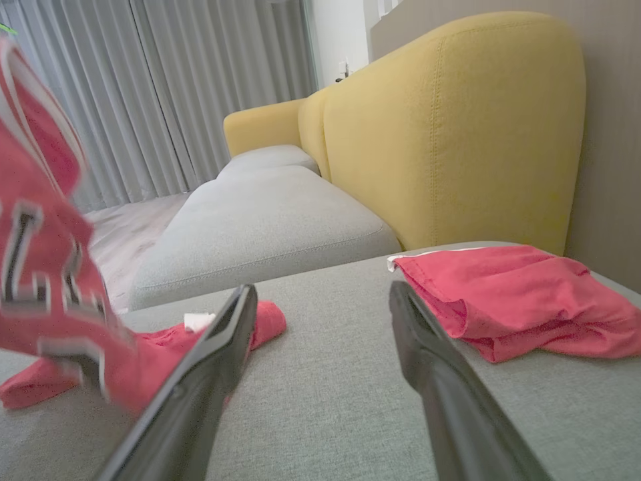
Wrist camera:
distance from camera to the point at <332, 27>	2.3 meters
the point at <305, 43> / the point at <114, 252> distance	2.7 meters
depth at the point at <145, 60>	3.3 meters
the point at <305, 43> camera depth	3.4 meters
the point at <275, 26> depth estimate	3.3 meters
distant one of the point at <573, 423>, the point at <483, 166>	the point at <483, 166>
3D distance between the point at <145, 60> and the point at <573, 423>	4.0 meters
